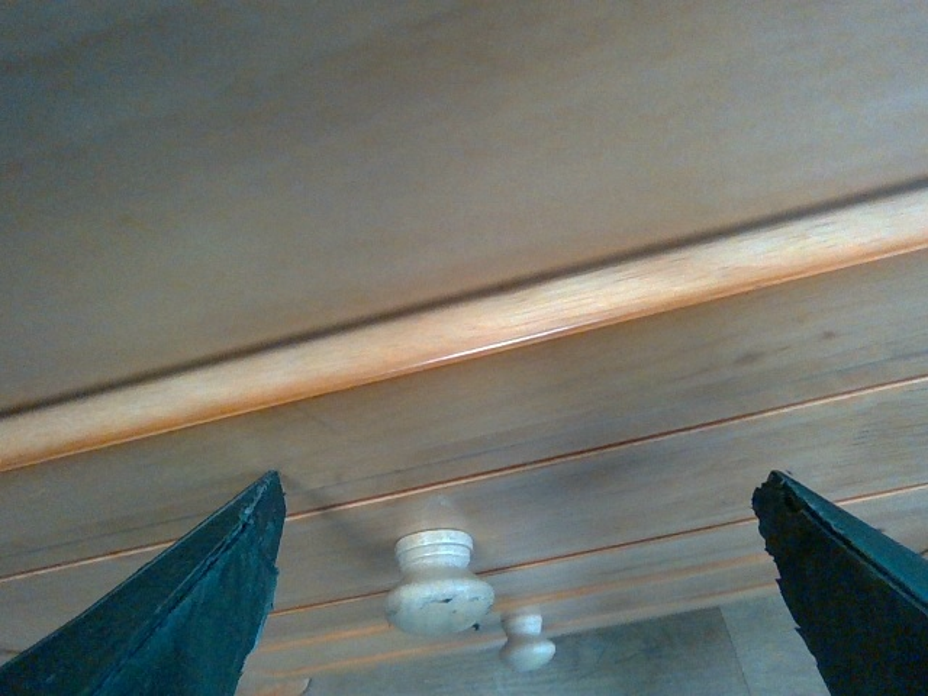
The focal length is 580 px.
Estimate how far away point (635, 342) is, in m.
0.079
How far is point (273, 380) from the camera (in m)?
0.082
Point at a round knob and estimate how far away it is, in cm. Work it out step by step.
Location: (440, 601)
Edge pixels: (440, 529), (440, 634)
Apparent span = 634 - 529 = 105 px
Actual span ≈ 2.3 cm
Distance from the camera = focal length · actual span / apparent span = 580 · 2.3 / 105 = 12.7 cm
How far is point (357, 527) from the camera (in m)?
0.124
